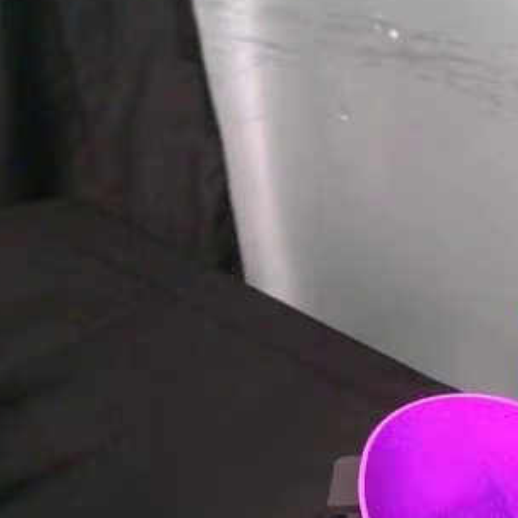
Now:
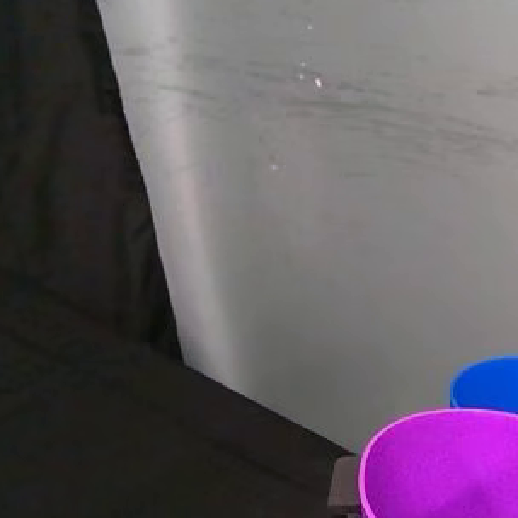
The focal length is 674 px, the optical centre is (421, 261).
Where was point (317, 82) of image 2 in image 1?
[393, 33]
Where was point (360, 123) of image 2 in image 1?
[433, 74]
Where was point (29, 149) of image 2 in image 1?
[117, 93]
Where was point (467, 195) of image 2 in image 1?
out of view
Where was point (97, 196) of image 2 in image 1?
[177, 141]
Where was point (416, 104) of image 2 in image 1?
[490, 55]
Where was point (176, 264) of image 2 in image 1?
[245, 212]
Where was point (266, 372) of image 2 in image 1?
[327, 319]
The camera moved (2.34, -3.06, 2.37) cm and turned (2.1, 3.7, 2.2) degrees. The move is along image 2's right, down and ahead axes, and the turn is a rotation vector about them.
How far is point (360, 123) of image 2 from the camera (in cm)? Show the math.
Match in image 1: (433, 74)
Lens distortion: small
Corrected for the turn = (433, 74) rotated by (-2.1, -3.7, -2.2) degrees = (383, 101)
Parallax in x = 383 - 360 = 23 px
Pixels from centre = 383 - 421 = -38 px
Depth = (focal length * move right - pixels from centre * move ahead) / parallax = (674 * 2.34 - (-38) * 2.37) / 23 = (1577.16 - (-90.06)) / 23 = 1667.22 / 23 = 72.5 cm
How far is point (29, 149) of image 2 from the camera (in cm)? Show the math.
Match in image 1: (117, 93)
Lens distortion: small
Corrected for the turn = (117, 93) rotated by (-2.1, -3.7, -2.2) degrees = (60, 127)
Parallax in x = 60 - 29 = 31 px
Pixels from centre = 60 - 421 = -361 px
Depth = (focal length * move right - pixels from centre * move ahead) / parallax = (674 * 2.34 - (-361) * 2.37) / 31 = (1577.16 - (-855.57)) / 31 = 2432.73 / 31 = 78.5 cm
